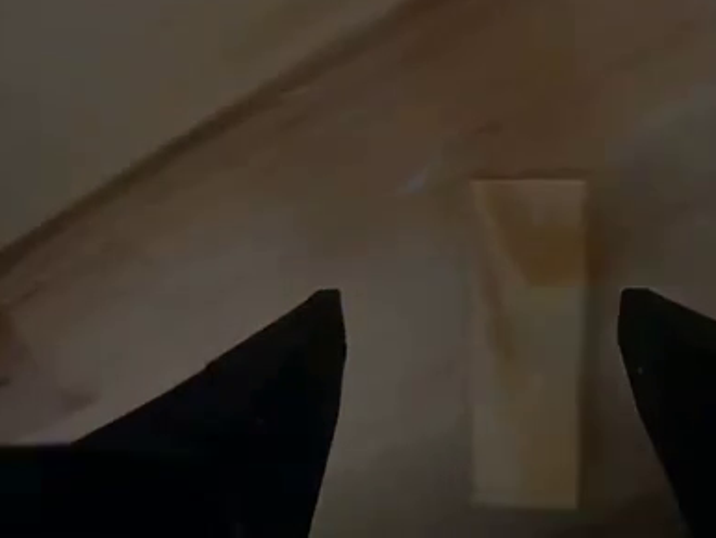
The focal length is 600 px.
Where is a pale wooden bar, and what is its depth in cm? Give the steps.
Location: (529, 336)
Endpoints: (473, 344), (583, 344)
Span in the image = 583 - 473 = 110 px
Real span ≈ 2.7 cm
Distance = focal length * real span / span in the image = 600 * 2.7 / 110 = 14.7 cm
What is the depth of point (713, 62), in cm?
12.8
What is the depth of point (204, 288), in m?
0.151
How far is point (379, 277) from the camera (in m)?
0.146
